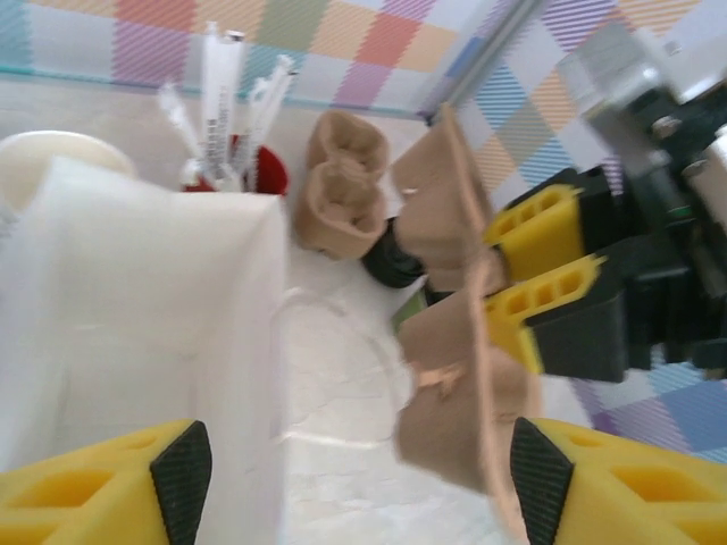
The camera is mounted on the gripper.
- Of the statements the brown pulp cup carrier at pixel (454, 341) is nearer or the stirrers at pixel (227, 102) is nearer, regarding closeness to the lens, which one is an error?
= the stirrers is nearer
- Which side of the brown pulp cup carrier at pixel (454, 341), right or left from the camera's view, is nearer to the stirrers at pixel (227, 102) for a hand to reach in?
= left
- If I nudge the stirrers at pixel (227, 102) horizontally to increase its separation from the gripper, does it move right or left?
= left
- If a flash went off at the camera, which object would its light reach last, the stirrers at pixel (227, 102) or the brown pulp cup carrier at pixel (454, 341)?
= the stirrers
